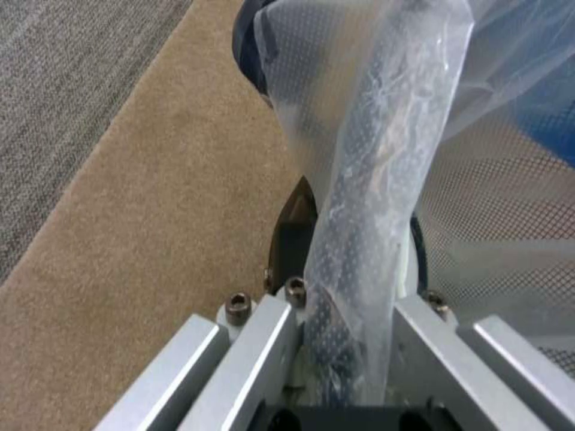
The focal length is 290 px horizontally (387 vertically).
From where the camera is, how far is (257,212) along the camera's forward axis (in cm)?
44.3

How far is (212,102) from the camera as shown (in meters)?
0.469

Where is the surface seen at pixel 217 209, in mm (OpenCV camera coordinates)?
(-100, -10, 423)

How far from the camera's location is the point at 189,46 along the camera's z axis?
0.482 m

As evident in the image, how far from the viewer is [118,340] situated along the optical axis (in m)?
0.335

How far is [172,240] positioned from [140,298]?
0.066 meters

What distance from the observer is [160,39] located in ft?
1.532

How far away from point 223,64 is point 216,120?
87mm

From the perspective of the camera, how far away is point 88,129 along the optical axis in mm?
387

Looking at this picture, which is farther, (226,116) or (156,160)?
(226,116)

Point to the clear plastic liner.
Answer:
[384, 120]

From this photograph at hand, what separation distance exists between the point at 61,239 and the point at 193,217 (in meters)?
0.152

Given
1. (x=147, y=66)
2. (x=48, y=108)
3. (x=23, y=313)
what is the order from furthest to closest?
(x=147, y=66), (x=48, y=108), (x=23, y=313)

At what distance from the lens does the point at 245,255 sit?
417 millimetres

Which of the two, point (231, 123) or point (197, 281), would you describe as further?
point (231, 123)

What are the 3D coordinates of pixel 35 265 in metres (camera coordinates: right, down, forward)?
(-0.282, 0.040, 0.324)

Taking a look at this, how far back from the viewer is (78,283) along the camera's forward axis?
334 mm

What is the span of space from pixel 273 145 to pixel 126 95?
0.225 m
